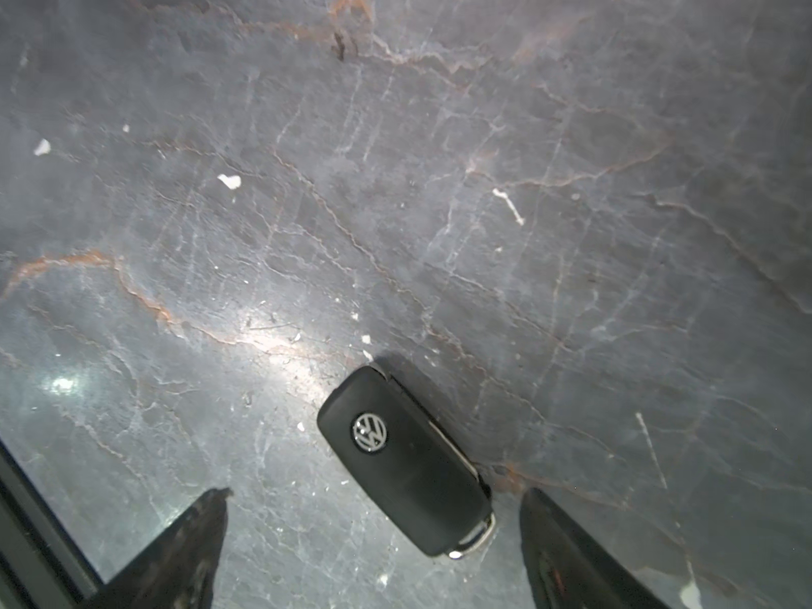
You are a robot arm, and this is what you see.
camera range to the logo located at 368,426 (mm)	118
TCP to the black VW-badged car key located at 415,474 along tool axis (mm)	15
